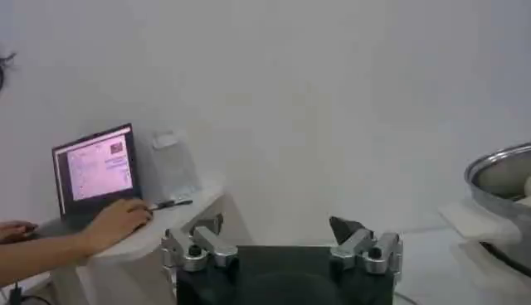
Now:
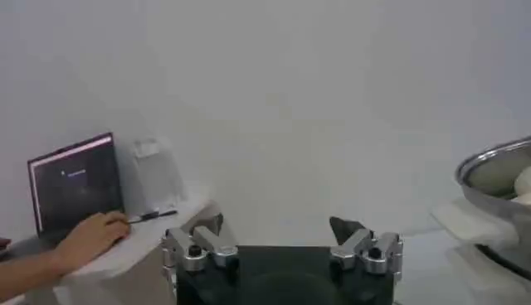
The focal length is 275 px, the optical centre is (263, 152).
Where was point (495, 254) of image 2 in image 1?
[499, 251]
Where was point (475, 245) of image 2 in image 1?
[480, 243]
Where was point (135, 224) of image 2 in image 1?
[155, 211]
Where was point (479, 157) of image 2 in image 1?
[490, 159]
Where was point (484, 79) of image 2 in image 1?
[501, 80]
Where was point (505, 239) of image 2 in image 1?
[509, 239]
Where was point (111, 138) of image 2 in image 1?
[130, 129]
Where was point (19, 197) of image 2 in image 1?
[44, 182]
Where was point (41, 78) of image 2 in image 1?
[65, 69]
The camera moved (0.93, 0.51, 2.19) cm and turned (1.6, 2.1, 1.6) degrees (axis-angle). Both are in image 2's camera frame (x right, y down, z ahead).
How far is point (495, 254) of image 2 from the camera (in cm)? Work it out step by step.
Same point in image 1: (499, 251)
Lens distortion: small
Corrected for the turn = (499, 251) rotated by (-1.6, -2.1, -1.6) degrees = (487, 250)
Shift in x = 487 - 495 = -8 px, too small to triangulate
Depth by eye ≈ 28.4 cm
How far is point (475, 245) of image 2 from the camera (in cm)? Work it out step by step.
Same point in image 1: (480, 243)
Lens distortion: small
Corrected for the turn = (480, 243) rotated by (-1.6, -2.1, -1.6) degrees = (468, 243)
Shift in x = 468 - 475 = -7 px, too small to triangulate
Depth by eye ≈ 32.2 cm
